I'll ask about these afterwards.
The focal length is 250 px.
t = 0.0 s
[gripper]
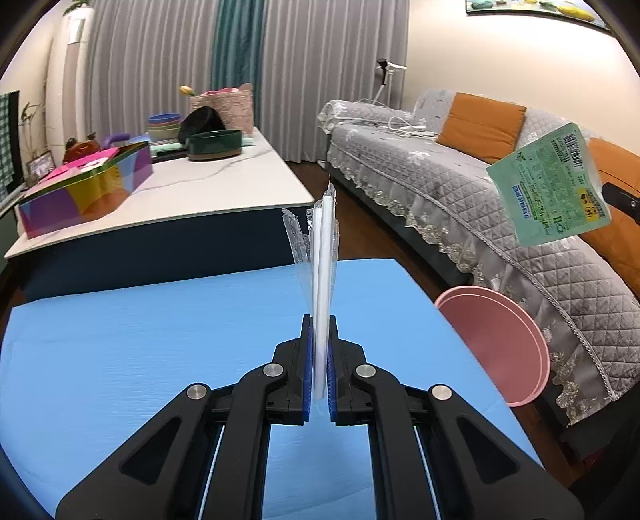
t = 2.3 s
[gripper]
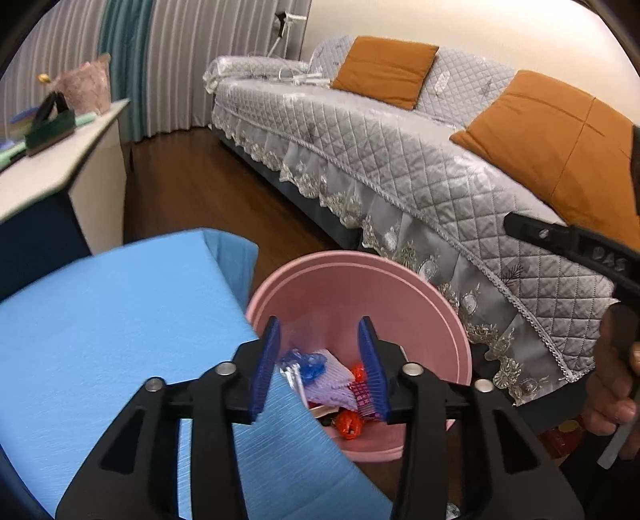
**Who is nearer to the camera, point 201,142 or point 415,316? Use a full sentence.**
Of point 201,142 and point 415,316, nearest the camera position is point 415,316.

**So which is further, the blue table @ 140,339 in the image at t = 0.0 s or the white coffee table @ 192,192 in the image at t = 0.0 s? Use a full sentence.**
Of the blue table @ 140,339 in the image at t = 0.0 s and the white coffee table @ 192,192 in the image at t = 0.0 s, the one sitting further away is the white coffee table.

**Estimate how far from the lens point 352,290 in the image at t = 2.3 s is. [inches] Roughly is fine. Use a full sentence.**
Along the camera's viewing axis, point 352,290 in the image at t = 2.3 s is 14 inches out.

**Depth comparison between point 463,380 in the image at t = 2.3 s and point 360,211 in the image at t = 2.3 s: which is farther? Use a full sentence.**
Out of point 463,380 in the image at t = 2.3 s and point 360,211 in the image at t = 2.3 s, the one further from the camera is point 360,211 in the image at t = 2.3 s.

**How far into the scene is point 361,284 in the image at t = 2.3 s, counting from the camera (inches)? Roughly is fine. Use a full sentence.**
The estimated depth of point 361,284 in the image at t = 2.3 s from the camera is 13 inches.

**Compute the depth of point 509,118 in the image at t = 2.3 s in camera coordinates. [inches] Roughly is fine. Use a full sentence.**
The picture puts point 509,118 in the image at t = 2.3 s at a depth of 13 inches.

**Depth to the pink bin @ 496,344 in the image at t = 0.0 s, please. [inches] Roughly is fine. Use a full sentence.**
Seen from the camera, the pink bin @ 496,344 in the image at t = 0.0 s lies at a depth of 15 inches.

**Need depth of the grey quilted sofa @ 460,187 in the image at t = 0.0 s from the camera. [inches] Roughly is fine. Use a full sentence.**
The grey quilted sofa @ 460,187 in the image at t = 0.0 s lies at roughly 25 inches from the camera.

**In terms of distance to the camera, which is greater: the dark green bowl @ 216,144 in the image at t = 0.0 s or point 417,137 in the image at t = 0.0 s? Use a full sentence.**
Comparing the dark green bowl @ 216,144 in the image at t = 0.0 s with point 417,137 in the image at t = 0.0 s, the object at greater depth is point 417,137 in the image at t = 0.0 s.

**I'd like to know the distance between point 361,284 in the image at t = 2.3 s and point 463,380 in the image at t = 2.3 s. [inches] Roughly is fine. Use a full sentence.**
The distance of point 361,284 in the image at t = 2.3 s from point 463,380 in the image at t = 2.3 s is about 7 inches.

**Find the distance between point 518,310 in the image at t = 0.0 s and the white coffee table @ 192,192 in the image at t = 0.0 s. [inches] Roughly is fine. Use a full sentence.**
Point 518,310 in the image at t = 0.0 s and the white coffee table @ 192,192 in the image at t = 0.0 s sit about 24 inches from each other.

